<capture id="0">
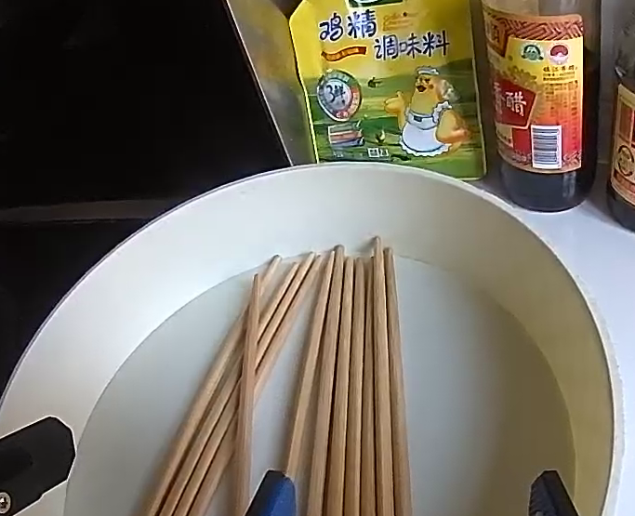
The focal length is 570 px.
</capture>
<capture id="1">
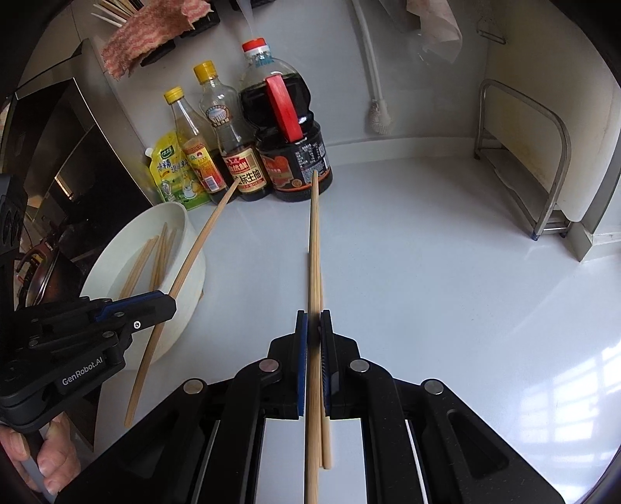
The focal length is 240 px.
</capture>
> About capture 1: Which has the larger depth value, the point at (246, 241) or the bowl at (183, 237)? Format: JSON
{"answer": "point at (246, 241)"}
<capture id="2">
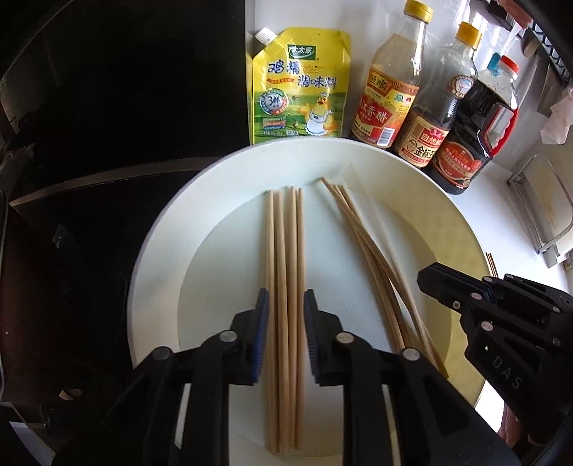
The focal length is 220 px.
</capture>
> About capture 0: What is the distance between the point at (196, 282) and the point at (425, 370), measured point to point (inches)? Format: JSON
{"answer_in": 6.1}
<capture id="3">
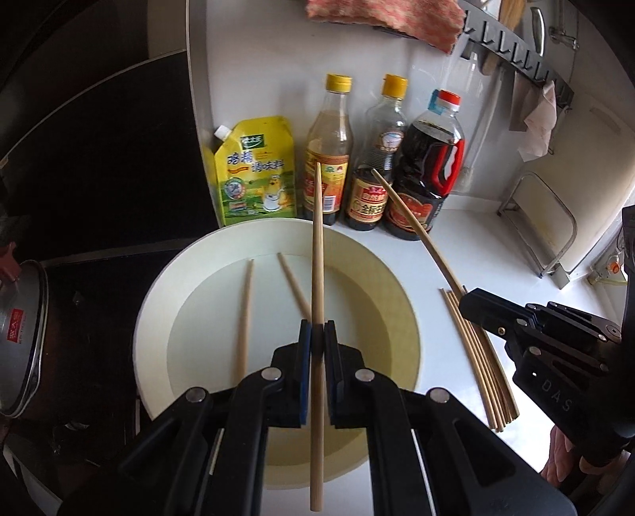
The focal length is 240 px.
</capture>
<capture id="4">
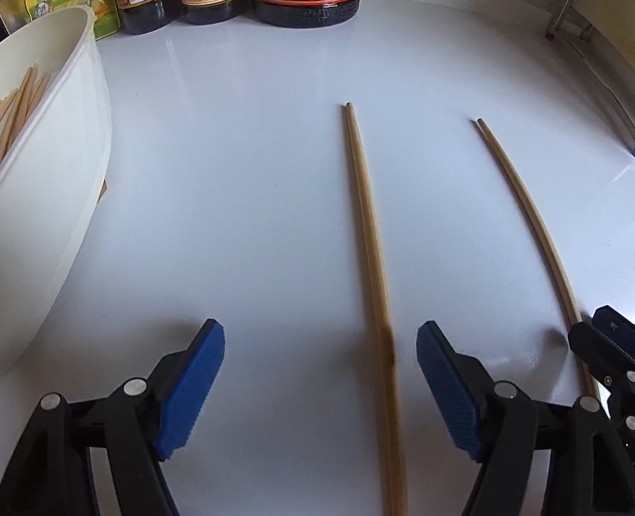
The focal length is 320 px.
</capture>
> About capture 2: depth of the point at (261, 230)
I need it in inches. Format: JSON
{"answer_in": 7.8}
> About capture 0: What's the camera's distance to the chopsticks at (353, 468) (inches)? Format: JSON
{"answer_in": 9.2}
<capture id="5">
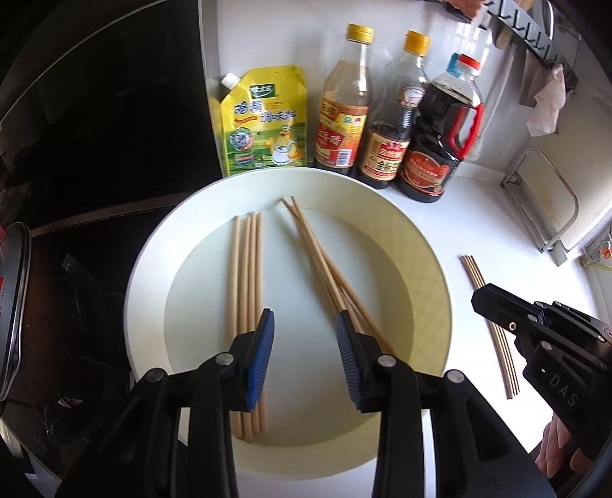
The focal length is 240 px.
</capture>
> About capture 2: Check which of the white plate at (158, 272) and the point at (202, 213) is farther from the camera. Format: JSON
{"answer": "point at (202, 213)"}
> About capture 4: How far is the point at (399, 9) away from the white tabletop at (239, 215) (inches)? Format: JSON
{"answer_in": 11.2}
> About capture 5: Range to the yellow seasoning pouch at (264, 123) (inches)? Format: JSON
{"answer_in": 11.8}
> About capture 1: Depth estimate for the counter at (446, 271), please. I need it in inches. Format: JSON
{"answer_in": 9.2}
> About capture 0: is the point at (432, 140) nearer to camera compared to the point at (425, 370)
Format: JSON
{"answer": false}
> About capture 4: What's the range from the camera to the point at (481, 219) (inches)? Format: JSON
{"answer_in": 6.1}
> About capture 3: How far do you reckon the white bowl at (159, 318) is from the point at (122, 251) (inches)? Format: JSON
{"answer_in": 8.7}
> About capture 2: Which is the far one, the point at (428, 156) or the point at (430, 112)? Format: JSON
{"answer": "point at (428, 156)"}
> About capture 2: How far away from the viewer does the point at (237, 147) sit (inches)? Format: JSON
{"answer_in": 9.8}
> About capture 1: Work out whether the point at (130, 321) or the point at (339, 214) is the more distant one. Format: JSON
{"answer": "point at (339, 214)"}
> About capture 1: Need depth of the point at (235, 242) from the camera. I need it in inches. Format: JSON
{"answer_in": 13.9}
